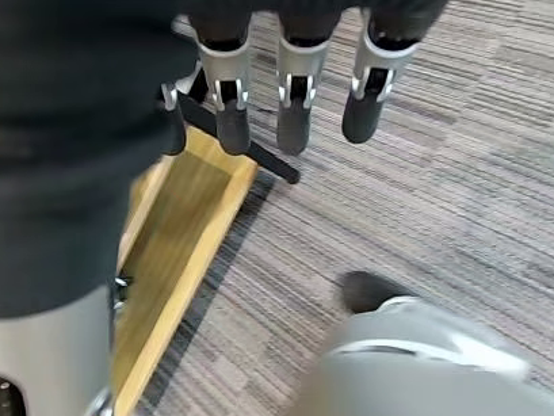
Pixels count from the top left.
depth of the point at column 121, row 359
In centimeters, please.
65.3 centimeters
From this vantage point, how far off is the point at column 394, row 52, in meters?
0.130 meters
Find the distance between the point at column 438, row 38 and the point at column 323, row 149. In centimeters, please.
21.6 centimeters
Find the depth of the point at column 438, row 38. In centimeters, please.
65.9 centimeters
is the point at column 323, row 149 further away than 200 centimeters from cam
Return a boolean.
False
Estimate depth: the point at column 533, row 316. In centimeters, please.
55.0 centimeters
